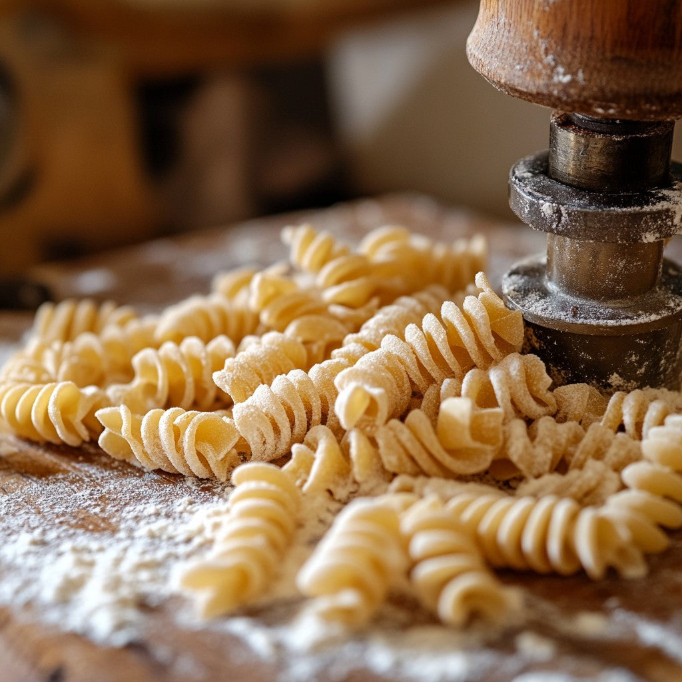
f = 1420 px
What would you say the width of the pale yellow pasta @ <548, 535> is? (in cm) About 1.6 cm
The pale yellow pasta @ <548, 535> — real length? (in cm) About 4.2 cm
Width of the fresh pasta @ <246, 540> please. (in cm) About 1.4 cm
